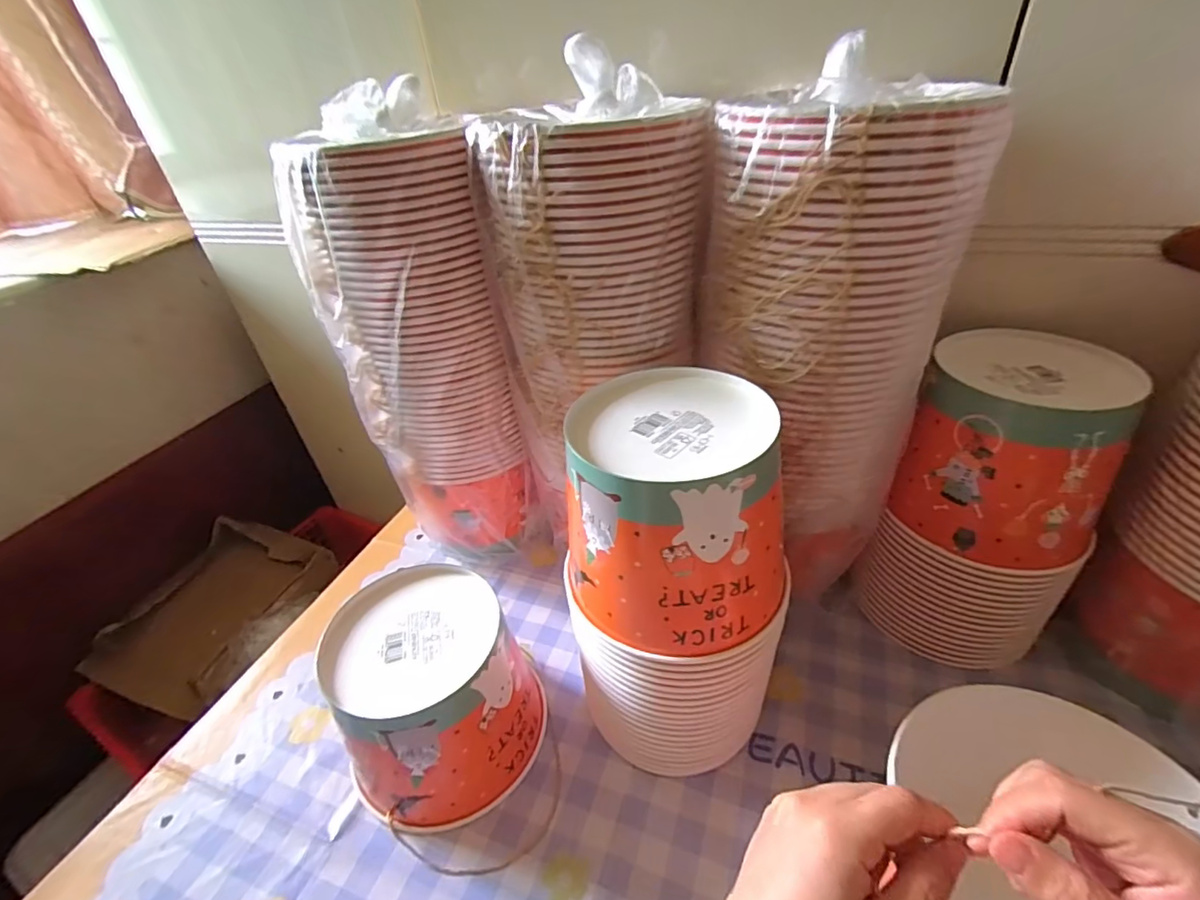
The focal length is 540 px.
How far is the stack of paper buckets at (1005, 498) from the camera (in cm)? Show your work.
Edge pixels: (1054, 335), (940, 663)
Physical span ≈ 29.2 cm
Apparent span = √((1054 − 940)² + (663 − 335)²) = 347 px
Distance = focal length × physical span / apparent span = 540 × 29.2 / 347 = 45.4 cm
